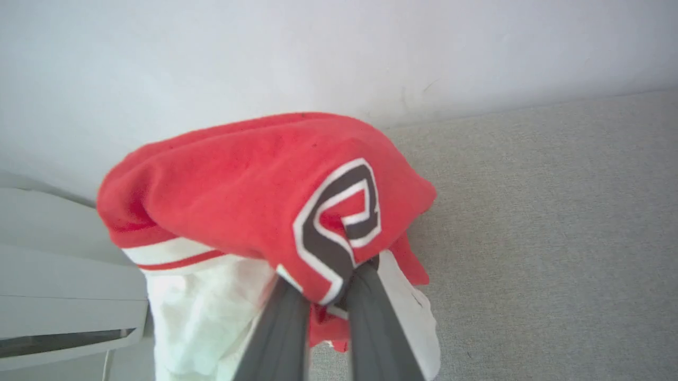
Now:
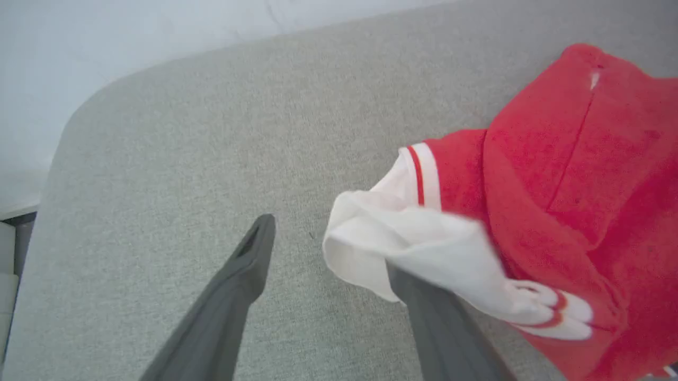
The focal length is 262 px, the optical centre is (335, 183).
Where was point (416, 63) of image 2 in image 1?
[566, 215]
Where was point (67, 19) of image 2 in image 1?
[256, 93]
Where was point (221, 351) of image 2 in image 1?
on the gripper
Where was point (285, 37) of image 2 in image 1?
[442, 148]
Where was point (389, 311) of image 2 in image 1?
out of view
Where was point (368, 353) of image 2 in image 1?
out of view
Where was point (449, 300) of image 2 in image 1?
on the gripper
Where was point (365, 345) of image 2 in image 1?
out of view
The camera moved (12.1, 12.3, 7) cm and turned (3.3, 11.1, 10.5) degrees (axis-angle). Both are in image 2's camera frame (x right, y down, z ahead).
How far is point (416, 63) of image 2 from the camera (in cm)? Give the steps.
Same point in image 1: (566, 215)
Lens distortion: too large to triangulate
Depth ≈ 24.4 cm
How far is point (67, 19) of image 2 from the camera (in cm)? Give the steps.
Same point in image 1: (256, 93)
Lens distortion: too large to triangulate
Depth ≈ 30.6 cm
